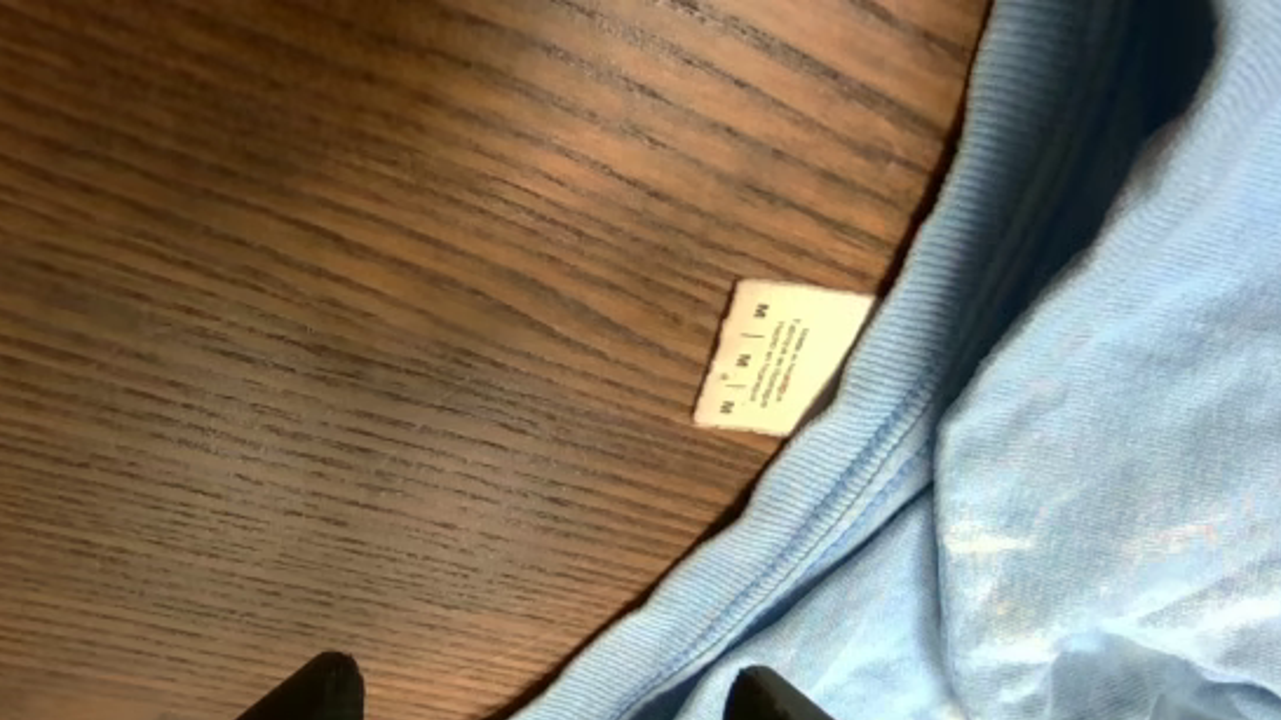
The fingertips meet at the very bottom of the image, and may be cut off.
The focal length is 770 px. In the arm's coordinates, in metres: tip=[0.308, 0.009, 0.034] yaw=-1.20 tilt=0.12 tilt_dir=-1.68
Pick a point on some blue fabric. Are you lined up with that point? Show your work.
Blue fabric: at (1002, 564)
Where the gripper would land: (518, 494)
Gap right in the image ≈ 0.097 m
Gap up in the image ≈ -0.023 m
Image right, in the arm's axes = (cos(yaw), sin(yaw)) = (cos(-1.20), sin(-1.20)) = (0.362, -0.932)
Image up, in the arm's axes = (-sin(yaw), cos(yaw)) = (0.932, 0.362)
Move = gap right × image right + gap up × image up = 0.097 × (0.362, -0.932) + (-0.023) × (0.932, 0.362) = (0.014, -0.099) m
Goal = tip + move = (0.308, 0.009) + (0.014, -0.099) = (0.322, -0.090) m
Length of the move = √(0.014² + (-0.099)²) = 0.100 m
Lined up (within 0.02 m)? 0.100 ≥ 0.02, so no
